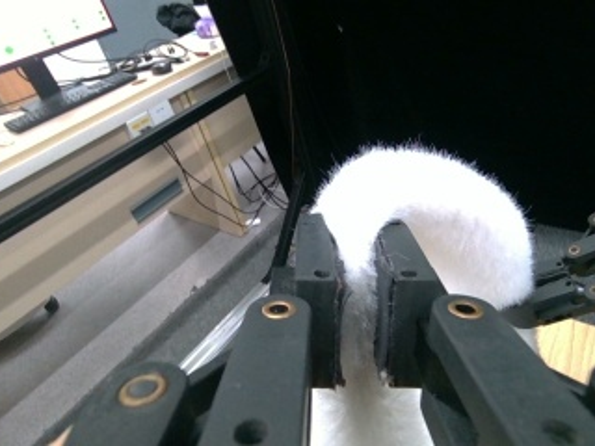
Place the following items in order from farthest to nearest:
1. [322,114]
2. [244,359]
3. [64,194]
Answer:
[322,114]
[64,194]
[244,359]

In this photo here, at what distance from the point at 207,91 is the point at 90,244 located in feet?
2.223

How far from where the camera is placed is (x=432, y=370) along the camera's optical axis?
7.3 centimetres

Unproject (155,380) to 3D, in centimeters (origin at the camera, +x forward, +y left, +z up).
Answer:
(5.7, 2.0, -2.2)

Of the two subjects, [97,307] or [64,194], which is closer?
[64,194]

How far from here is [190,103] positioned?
4.778 feet

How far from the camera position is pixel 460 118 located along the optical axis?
1.276 m

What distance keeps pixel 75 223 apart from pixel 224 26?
76.0 cm

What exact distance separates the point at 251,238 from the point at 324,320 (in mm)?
1710

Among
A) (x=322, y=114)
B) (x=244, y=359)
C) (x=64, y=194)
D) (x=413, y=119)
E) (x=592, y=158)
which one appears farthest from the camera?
(x=322, y=114)

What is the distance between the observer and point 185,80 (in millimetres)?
1411

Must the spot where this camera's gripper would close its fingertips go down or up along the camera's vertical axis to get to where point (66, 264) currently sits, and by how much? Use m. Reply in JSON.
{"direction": "down", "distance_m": 0.124}

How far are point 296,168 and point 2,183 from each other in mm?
895

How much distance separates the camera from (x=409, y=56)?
4.111ft

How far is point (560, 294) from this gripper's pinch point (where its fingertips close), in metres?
0.155

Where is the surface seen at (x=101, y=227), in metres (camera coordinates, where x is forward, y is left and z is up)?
(1.334, 0.642, -0.015)

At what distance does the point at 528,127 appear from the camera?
1.157m

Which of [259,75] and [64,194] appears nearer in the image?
[64,194]

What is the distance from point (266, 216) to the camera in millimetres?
1876

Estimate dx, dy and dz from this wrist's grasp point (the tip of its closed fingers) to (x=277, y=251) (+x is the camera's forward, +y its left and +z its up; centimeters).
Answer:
(140.9, 8.5, -10.1)

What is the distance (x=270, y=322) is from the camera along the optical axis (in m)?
0.069

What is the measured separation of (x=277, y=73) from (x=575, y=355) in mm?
1150

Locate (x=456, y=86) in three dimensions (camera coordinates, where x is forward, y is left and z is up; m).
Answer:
(1.218, -0.486, 0.418)

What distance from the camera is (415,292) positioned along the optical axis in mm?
78

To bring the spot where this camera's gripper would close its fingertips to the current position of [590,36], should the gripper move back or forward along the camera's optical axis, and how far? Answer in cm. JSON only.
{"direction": "forward", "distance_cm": 82.3}

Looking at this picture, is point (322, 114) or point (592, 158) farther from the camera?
point (322, 114)

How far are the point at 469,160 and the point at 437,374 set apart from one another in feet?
4.652
